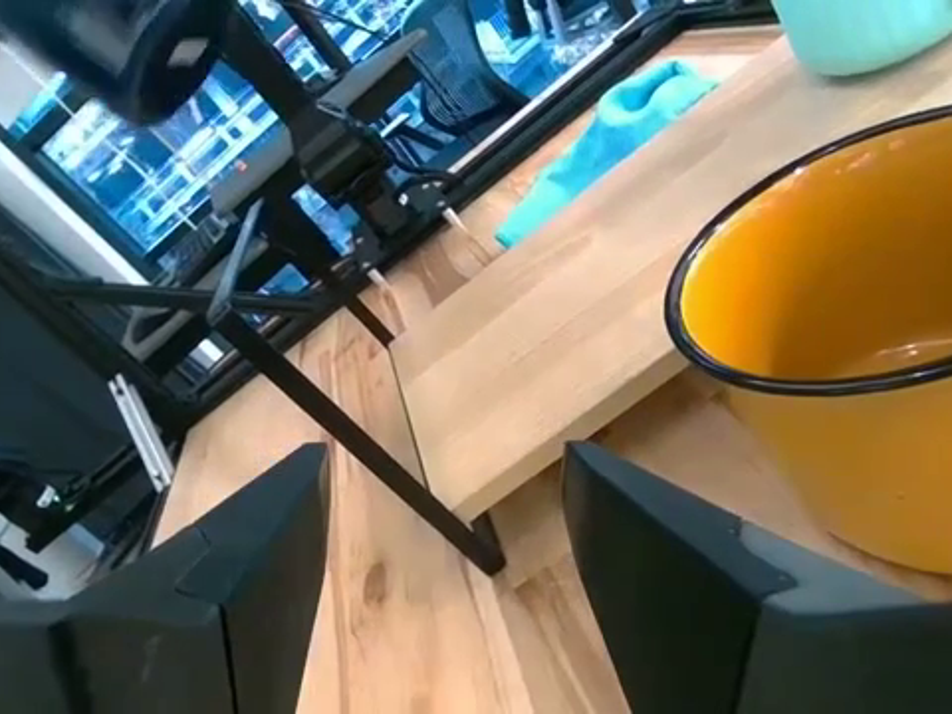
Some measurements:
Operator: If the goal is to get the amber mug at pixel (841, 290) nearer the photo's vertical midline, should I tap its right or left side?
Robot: Right
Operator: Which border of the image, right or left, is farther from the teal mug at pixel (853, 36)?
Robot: Left
